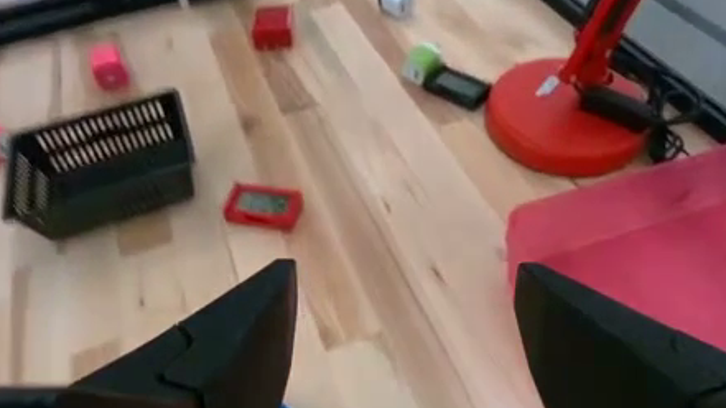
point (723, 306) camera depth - 38.8 centimetres
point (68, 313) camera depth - 41.4 centimetres
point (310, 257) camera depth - 43.6 centimetres
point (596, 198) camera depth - 39.0 centimetres
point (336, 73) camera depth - 59.3 centimetres
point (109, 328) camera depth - 40.5 centimetres
